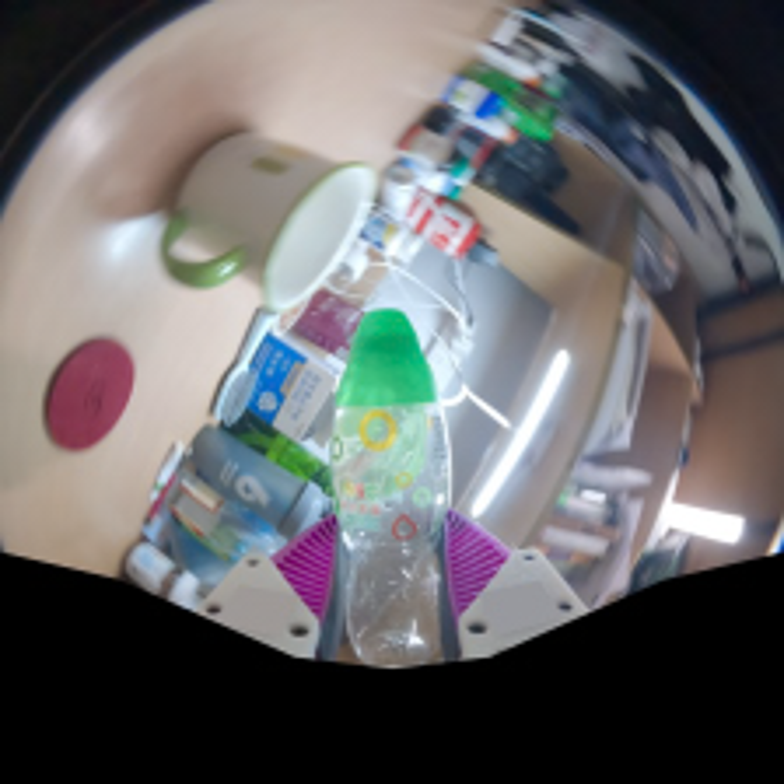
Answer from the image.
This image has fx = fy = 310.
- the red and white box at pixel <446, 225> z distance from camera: 20.7in.
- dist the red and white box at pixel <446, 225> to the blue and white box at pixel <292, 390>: 16.4in.
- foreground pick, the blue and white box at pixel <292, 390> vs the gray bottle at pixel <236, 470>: The gray bottle.
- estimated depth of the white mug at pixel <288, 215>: 4.2in.
